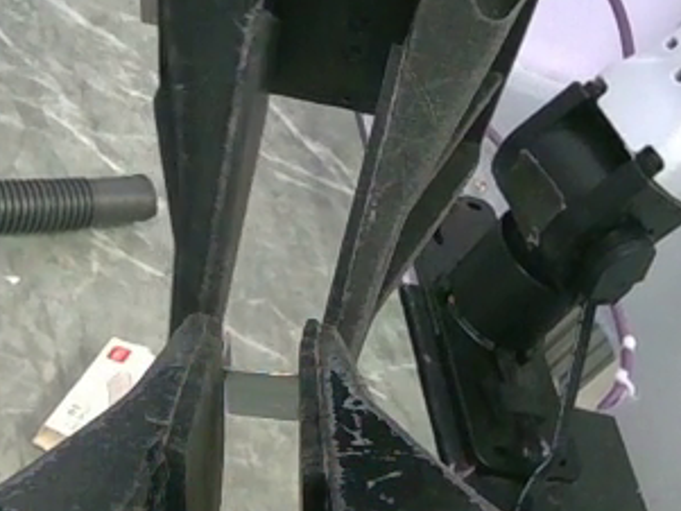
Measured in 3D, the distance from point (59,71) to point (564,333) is 31.5 centimetres.
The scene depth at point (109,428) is 9.8 centimetres.
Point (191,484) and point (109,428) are 1.2 centimetres apart.
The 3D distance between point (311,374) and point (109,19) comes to 51.6 centimetres.
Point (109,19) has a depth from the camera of 58.7 centimetres.
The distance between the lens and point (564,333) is 54.4 centimetres.
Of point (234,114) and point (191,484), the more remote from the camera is point (234,114).
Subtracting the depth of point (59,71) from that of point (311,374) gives -42.0 centimetres.
